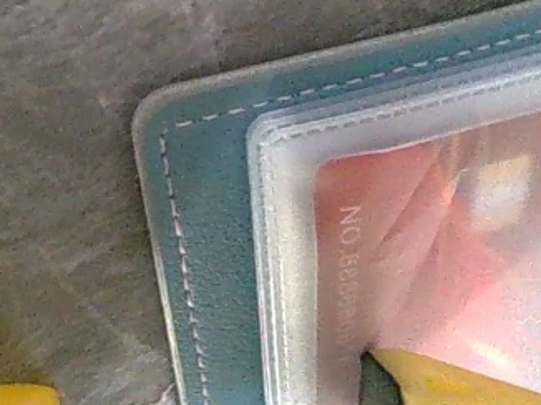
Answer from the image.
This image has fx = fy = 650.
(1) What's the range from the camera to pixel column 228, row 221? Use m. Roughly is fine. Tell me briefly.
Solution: Seen from the camera, pixel column 228, row 221 lies at a depth of 0.09m.
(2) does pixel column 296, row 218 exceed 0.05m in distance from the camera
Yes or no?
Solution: yes
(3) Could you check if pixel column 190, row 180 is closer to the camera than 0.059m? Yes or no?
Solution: no
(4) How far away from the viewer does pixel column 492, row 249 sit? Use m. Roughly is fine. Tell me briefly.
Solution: Pixel column 492, row 249 has a depth from the camera of 0.10m.
